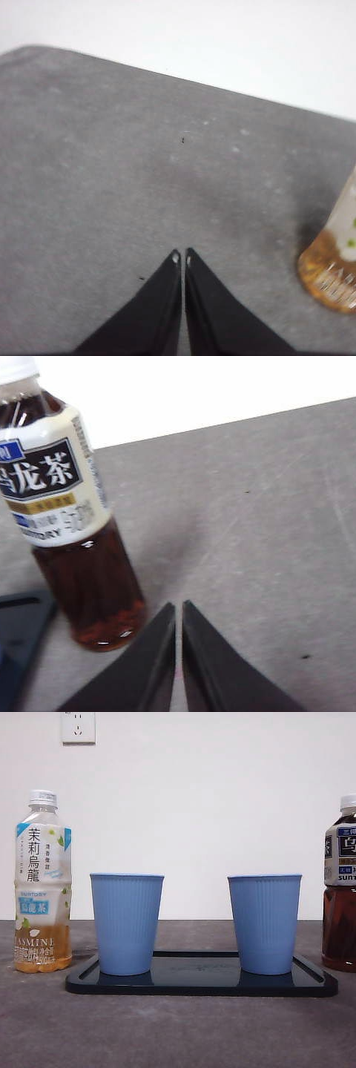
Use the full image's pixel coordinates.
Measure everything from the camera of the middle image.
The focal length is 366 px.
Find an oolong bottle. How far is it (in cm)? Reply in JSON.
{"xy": [65, 506], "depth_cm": 23.0}
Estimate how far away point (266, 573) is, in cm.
31.5
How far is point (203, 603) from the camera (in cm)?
30.0
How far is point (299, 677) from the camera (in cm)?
22.9
